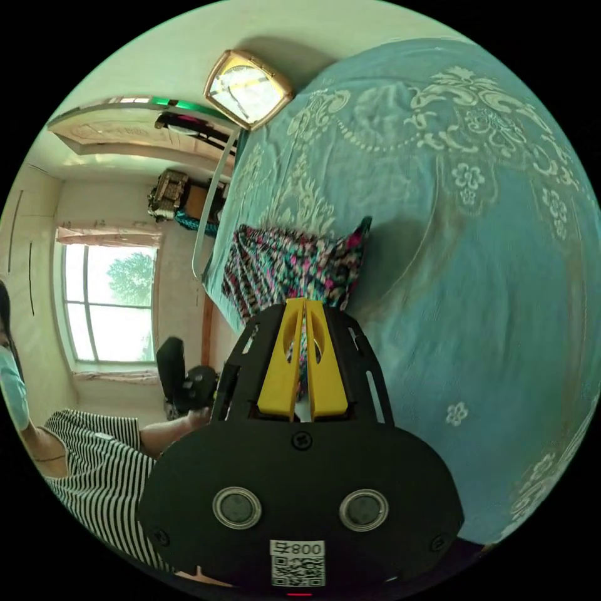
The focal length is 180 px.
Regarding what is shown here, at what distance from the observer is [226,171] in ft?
4.758

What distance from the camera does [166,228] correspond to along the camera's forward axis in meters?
2.112

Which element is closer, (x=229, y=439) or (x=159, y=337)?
(x=229, y=439)

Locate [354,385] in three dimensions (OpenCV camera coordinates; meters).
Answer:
(0.022, 0.033, 0.067)

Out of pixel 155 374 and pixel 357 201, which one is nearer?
pixel 357 201

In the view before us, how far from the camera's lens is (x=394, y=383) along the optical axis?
162 mm

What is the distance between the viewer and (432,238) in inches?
5.75

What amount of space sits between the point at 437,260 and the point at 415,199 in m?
0.079

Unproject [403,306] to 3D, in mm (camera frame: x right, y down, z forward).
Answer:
(110, 1, 169)

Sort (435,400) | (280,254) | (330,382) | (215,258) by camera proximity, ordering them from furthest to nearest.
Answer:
(215,258)
(280,254)
(435,400)
(330,382)

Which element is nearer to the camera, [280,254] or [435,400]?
[435,400]

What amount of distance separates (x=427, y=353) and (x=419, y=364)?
0.046 ft

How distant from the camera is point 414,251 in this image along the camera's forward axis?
163 millimetres

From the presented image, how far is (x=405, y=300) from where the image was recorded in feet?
0.551

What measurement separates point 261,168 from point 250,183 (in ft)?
0.268

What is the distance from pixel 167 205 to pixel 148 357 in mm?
2992

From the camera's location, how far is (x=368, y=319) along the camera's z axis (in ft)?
0.662

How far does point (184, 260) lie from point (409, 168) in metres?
3.180

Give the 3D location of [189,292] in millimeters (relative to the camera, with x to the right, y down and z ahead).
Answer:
(-1958, -245, 2760)

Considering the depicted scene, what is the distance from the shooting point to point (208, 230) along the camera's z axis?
207.1 cm

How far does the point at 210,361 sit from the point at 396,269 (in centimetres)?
372.3

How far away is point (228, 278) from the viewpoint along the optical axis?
471 millimetres

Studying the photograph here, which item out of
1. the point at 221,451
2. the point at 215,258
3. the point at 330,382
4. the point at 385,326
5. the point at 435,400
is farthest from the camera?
the point at 215,258
